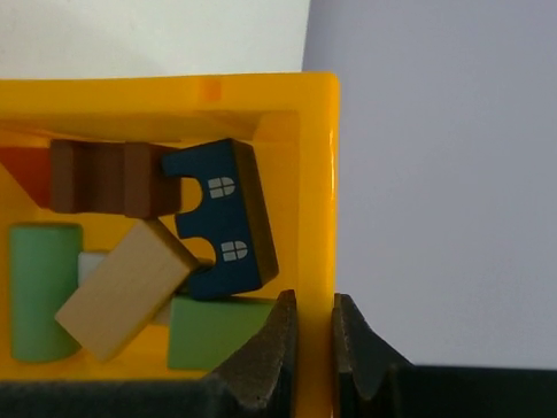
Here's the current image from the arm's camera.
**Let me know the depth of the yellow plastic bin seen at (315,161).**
12.3 cm

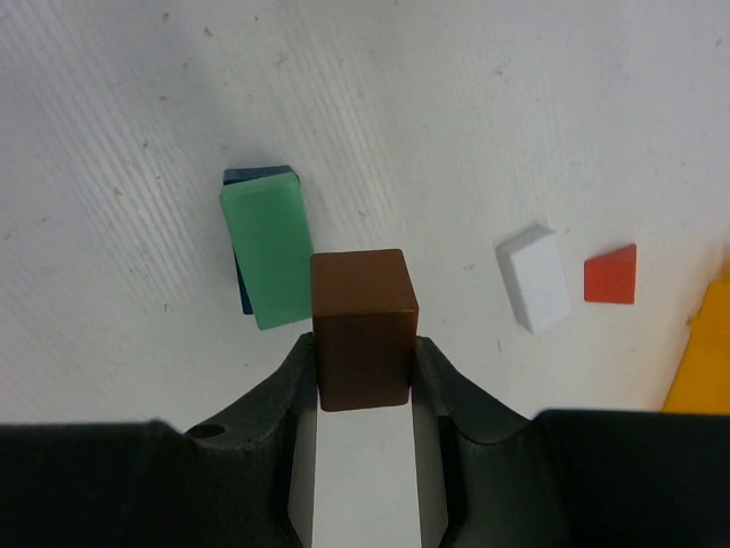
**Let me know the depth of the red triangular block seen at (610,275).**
27.3 cm

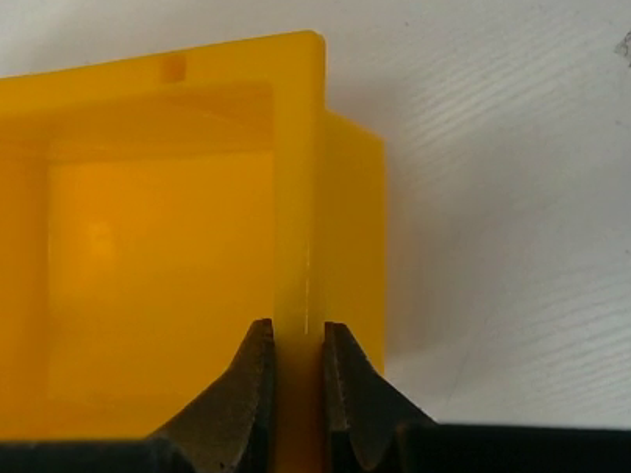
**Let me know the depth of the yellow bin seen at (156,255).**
22.3 cm

